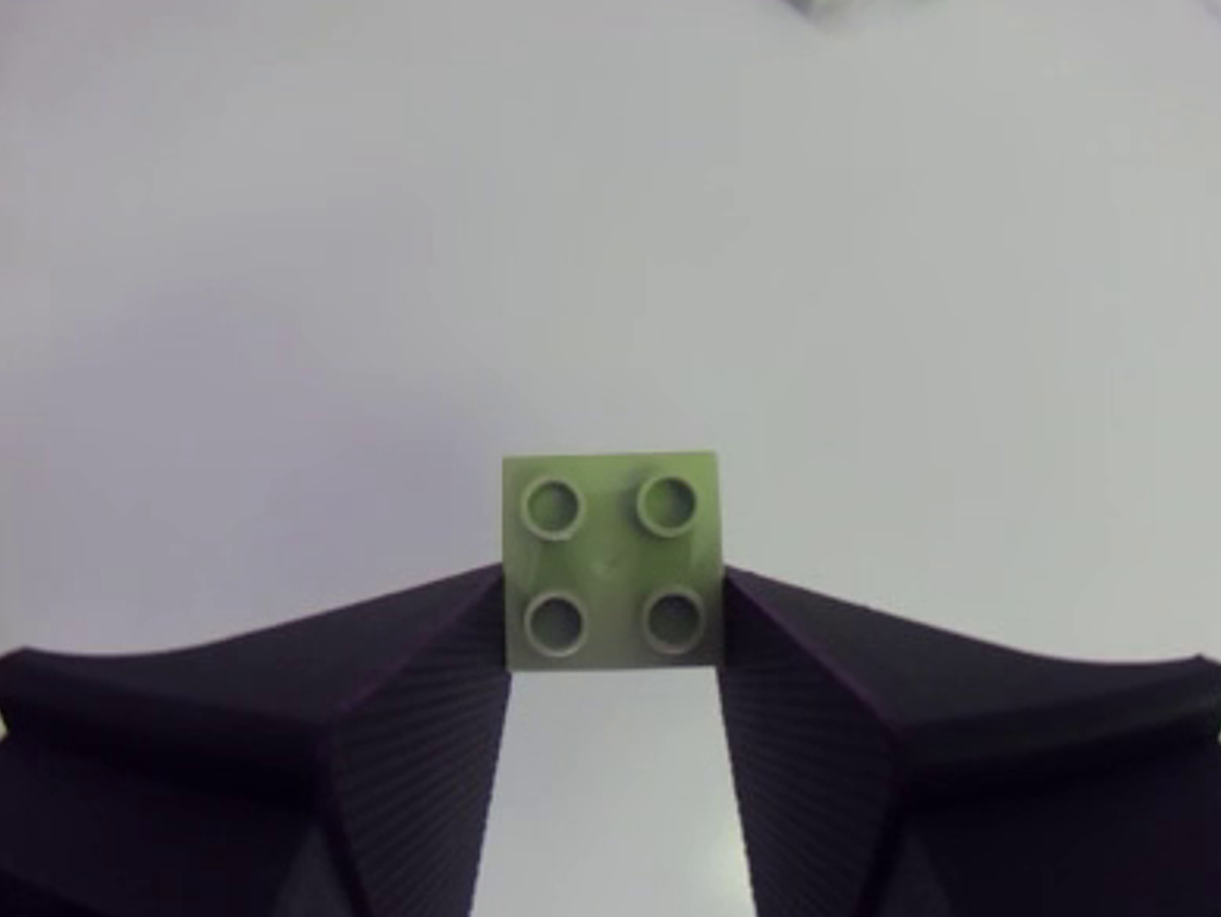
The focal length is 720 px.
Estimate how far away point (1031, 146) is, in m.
0.284
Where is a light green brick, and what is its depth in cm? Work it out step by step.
Position in the image: (607, 513)
Edges: (503, 560), (720, 560)
Apparent size = 720 - 503 = 217 px
Physical size: about 3.1 cm
Distance = focal length * physical size / apparent size = 720 * 3.1 / 217 = 10.3 cm
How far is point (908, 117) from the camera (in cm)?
28.2
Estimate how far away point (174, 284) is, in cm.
23.7
